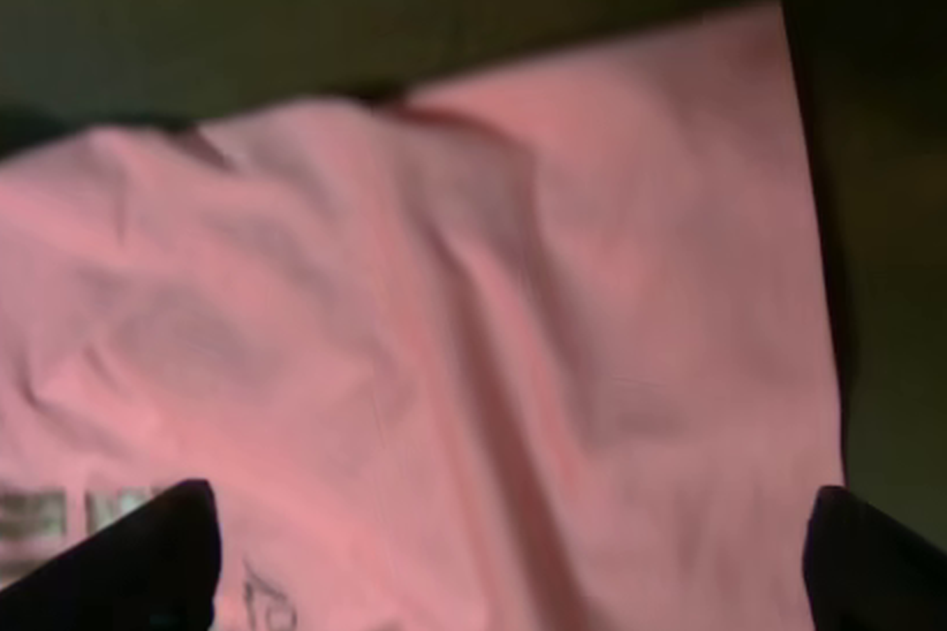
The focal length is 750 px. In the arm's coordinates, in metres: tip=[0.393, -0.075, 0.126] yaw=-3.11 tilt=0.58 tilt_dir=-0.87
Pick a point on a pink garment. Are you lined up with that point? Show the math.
Pink garment: pixel (438, 316)
Spot straight below the gripper: (686, 399)
Gap right in the picture ≈ -0.083 m
Gap up in the picture ≈ 0.023 m
Picture right, in the arm's axes = (cos(yaw), sin(yaw)) = (cos(-3.11), sin(-3.11)) = (-1.000, -0.032)
Picture up, in the arm's axes = (-sin(yaw), cos(yaw)) = (0.032, -1.000)
Move = gap right × picture right + gap up × picture up = -0.083 × (-1.000, -0.032) + 0.023 × (0.032, -1.000) = (0.084, -0.020) m
Goal = tip + move = (0.393, -0.075) + (0.084, -0.020) = (0.477, -0.095) m
Distance to move = √(0.084² + (-0.020)²) = 0.086 m
Lined up (within 0.02 m)? 0.086 ≥ 0.02, so no
